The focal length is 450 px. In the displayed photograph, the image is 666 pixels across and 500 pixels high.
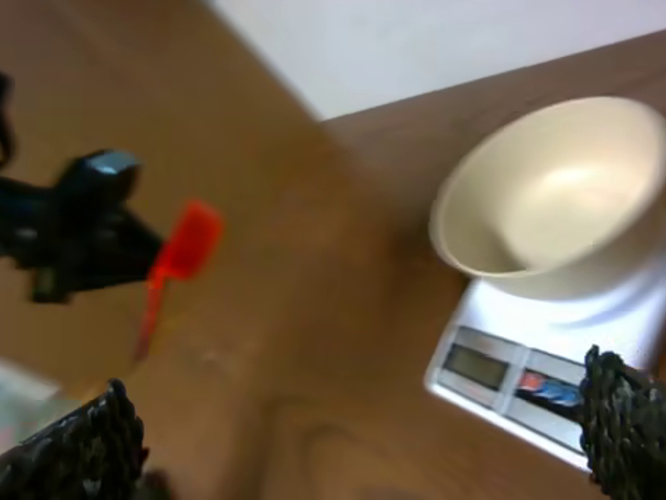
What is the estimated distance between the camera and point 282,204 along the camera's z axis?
934 millimetres

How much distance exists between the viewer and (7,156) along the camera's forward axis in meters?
0.332

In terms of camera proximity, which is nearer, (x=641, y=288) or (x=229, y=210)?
(x=641, y=288)

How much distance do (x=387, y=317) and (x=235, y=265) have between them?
1.573 ft

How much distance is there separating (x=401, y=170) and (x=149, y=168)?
0.544 meters

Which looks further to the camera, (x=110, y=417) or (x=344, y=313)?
(x=344, y=313)

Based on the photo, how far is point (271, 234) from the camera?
880mm

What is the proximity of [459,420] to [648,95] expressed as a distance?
365mm

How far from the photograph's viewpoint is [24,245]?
0.311 meters

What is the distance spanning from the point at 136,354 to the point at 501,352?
0.824m

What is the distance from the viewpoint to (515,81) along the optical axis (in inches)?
24.17

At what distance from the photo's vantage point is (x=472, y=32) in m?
0.630

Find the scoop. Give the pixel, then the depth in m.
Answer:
[182, 250], 0.327 m

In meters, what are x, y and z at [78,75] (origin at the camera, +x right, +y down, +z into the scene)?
(-0.479, -0.328, 0.852)

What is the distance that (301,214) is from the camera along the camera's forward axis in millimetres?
836

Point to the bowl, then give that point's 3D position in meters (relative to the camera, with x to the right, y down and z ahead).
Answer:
[550, 188], at (0.189, -0.054, 0.385)

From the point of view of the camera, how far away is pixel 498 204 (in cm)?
40.2

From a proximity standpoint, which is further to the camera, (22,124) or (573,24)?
(22,124)

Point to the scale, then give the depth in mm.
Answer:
(501, 375), 343 mm

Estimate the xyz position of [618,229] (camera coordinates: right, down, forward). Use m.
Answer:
(0.164, -0.011, 0.253)
